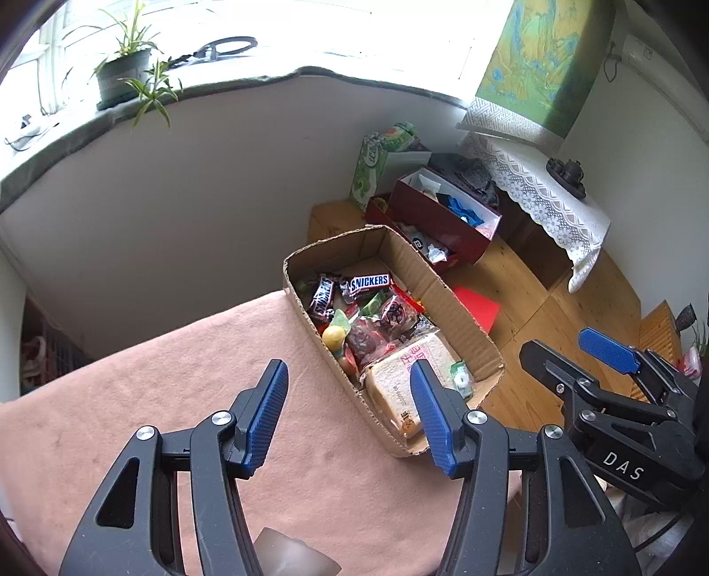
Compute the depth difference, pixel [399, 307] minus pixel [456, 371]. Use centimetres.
Depth difference is 4.7 centimeters.
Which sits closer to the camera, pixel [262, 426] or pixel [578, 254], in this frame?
Pixel [262, 426] is in front.
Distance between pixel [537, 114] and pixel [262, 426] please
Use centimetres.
That's roughly 172.2 centimeters.
